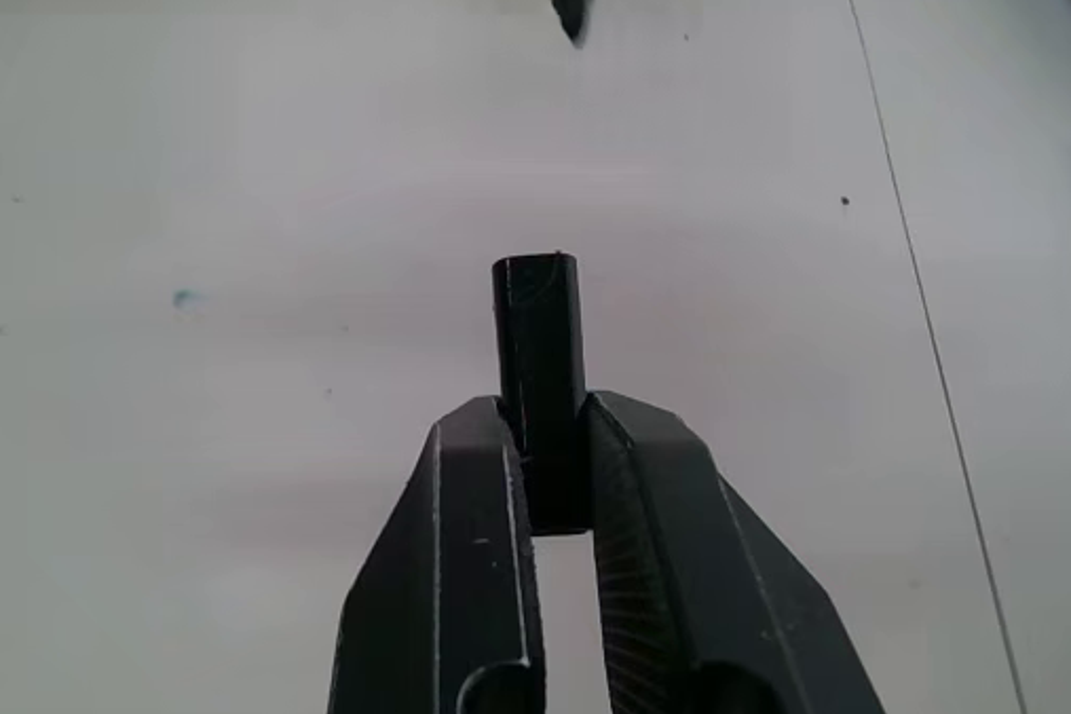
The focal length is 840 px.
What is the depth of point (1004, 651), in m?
0.218
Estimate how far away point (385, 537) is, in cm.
7.2
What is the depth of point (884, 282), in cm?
24.5
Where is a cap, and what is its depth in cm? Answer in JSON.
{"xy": [537, 334], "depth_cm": 9.9}
